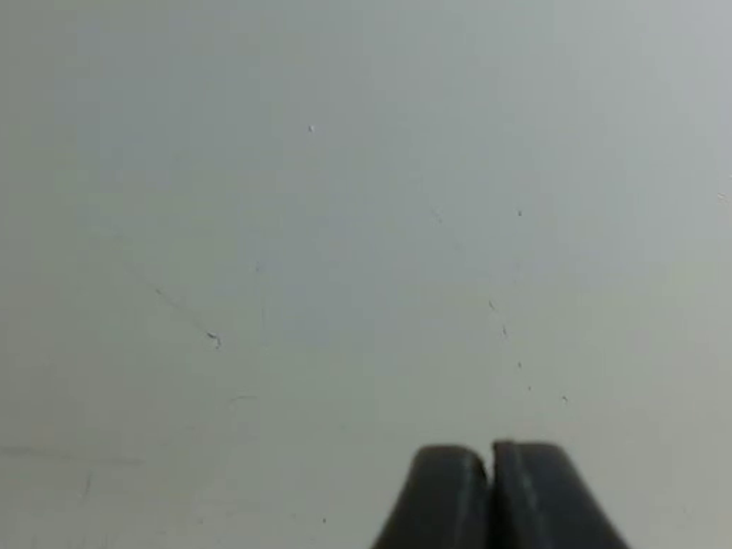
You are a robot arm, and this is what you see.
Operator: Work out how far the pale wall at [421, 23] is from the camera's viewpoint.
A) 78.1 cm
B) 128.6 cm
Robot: A
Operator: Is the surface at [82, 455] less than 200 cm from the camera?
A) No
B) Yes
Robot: B
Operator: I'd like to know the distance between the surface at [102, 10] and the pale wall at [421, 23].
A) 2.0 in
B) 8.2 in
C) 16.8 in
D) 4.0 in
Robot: B
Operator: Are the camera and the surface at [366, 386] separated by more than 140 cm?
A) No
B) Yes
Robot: A
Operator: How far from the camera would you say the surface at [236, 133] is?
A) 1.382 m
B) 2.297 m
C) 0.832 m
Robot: C
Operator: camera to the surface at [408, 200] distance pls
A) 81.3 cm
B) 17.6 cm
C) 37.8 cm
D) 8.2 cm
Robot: A
